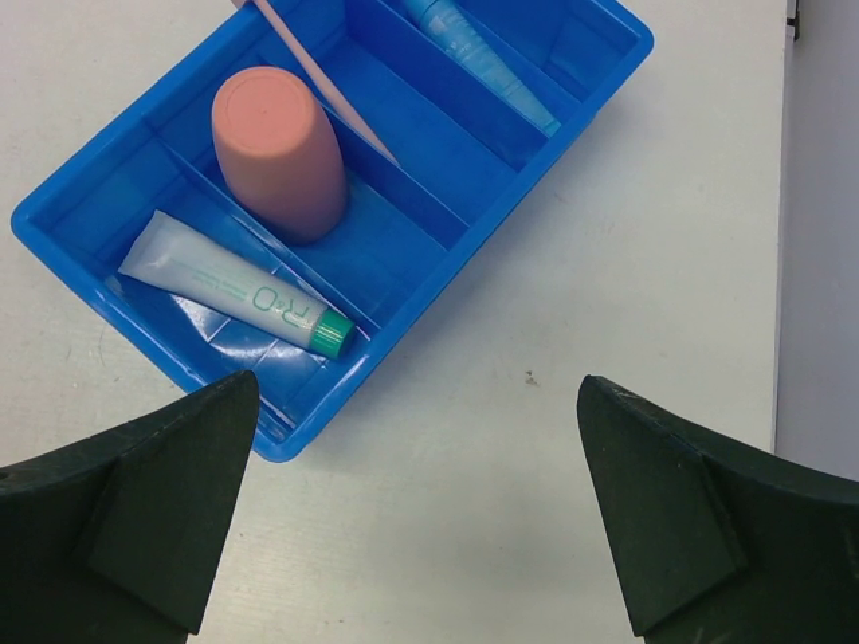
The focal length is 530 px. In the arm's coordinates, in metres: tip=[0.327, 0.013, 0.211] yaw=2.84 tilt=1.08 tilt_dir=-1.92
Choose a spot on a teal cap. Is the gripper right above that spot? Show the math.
Teal cap: pixel (336, 329)
Going straight down, the gripper lands at: (392, 412)
Offset right in the picture ~ -0.037 m
Offset up in the picture ~ 0.049 m
Picture right, in the arm's axes = (cos(yaw), sin(yaw)) = (cos(2.84), sin(2.84)) = (-0.955, 0.297)
Picture up, in the arm's axes = (-sin(yaw), cos(yaw)) = (-0.297, -0.955)
Move = offset right * picture right + offset up * picture up = -0.037 * (-0.955, 0.297) + 0.049 * (-0.297, -0.955) = (0.021, -0.058) m
Target = tip + move = (0.327, 0.013) + (0.021, -0.058) = (0.348, -0.045) m
Distance to move = sqrt(0.021**2 + (-0.058)**2) = 0.062 m
Lined up (within 0.02 m)? 0.062 >= 0.02, so no
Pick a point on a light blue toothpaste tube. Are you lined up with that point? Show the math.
Light blue toothpaste tube: pixel (439, 19)
Going straight down, the gripper lands at: (392, 412)
Offset right in the picture ~ 0.028 m
Offset up in the picture ~ 0.278 m
Picture right, in the arm's axes = (cos(yaw), sin(yaw)) = (cos(2.84), sin(2.84)) = (-0.955, 0.297)
Picture up, in the arm's axes = (-sin(yaw), cos(yaw)) = (-0.297, -0.955)
Move = offset right * picture right + offset up * picture up = 0.028 * (-0.955, 0.297) + 0.278 * (-0.297, -0.955) = (-0.109, -0.257) m
Target = tip + move = (0.327, 0.013) + (-0.109, -0.257) = (0.218, -0.244) m
Distance to move = sqrt((-0.109)**2 + (-0.257)**2) = 0.279 m
Lined up (within 0.02 m)? 0.279 >= 0.02, so no
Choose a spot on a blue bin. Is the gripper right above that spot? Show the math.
Blue bin: pixel (473, 157)
Going straight down, the gripper lands at: (392, 412)
Offset right in the picture ~ 0.055 m
Offset up in the picture ~ 0.186 m
Picture right, in the arm's axes = (cos(yaw), sin(yaw)) = (cos(2.84), sin(2.84)) = (-0.955, 0.297)
Picture up, in the arm's axes = (-sin(yaw), cos(yaw)) = (-0.297, -0.955)
Move = offset right * picture right + offset up * picture up = 0.055 * (-0.955, 0.297) + 0.186 * (-0.297, -0.955) = (-0.108, -0.161) m
Target = tip + move = (0.327, 0.013) + (-0.108, -0.161) = (0.219, -0.148) m
Distance to move = sqrt((-0.108)**2 + (-0.161)**2) = 0.194 m
Lined up (within 0.02 m)? 0.194 >= 0.02, so no
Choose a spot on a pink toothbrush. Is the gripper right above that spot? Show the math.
Pink toothbrush: pixel (338, 101)
Going straight down, the gripper lands at: (392, 412)
Offset right in the picture ~ -0.039 m
Offset up in the picture ~ 0.191 m
Picture right, in the arm's axes = (cos(yaw), sin(yaw)) = (cos(2.84), sin(2.84)) = (-0.955, 0.297)
Picture up, in the arm's axes = (-sin(yaw), cos(yaw)) = (-0.297, -0.955)
Move = offset right * picture right + offset up * picture up = -0.039 * (-0.955, 0.297) + 0.191 * (-0.297, -0.955) = (-0.019, -0.194) m
Target = tip + move = (0.327, 0.013) + (-0.019, -0.194) = (0.308, -0.181) m
Distance to move = sqrt((-0.019)**2 + (-0.194)**2) = 0.195 m
Lined up (within 0.02 m)? 0.195 >= 0.02, so no
